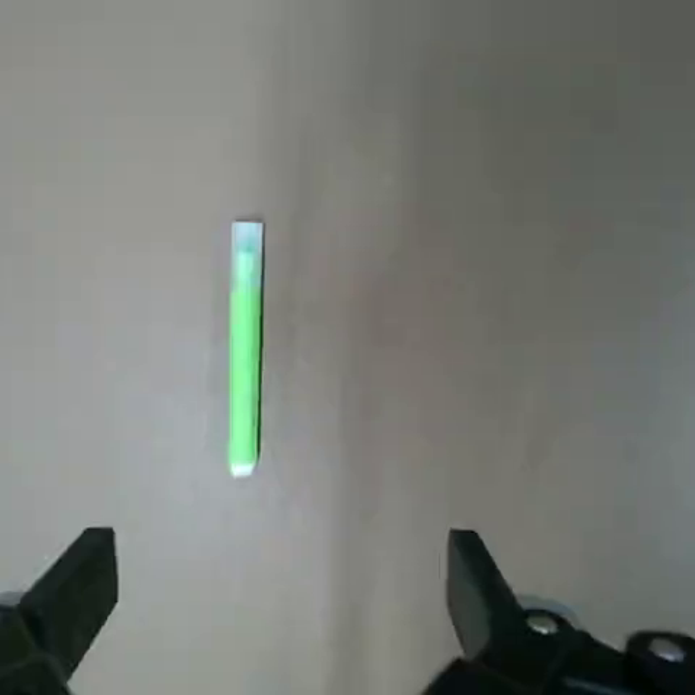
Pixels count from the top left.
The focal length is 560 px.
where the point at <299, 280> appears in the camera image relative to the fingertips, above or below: above
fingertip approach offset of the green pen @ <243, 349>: 14 centimeters
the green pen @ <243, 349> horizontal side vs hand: left
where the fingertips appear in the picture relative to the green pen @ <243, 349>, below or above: below
